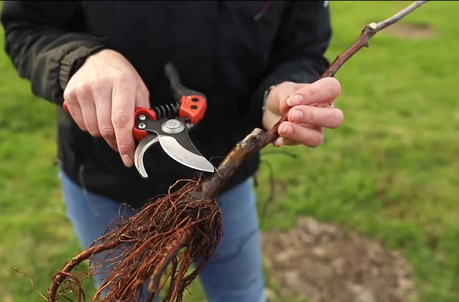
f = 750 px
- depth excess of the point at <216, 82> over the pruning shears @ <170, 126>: 0.8 ft.
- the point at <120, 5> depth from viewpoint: 3.9 ft.
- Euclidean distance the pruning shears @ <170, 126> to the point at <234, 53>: 0.9 ft.
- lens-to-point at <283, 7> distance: 4.3 ft.
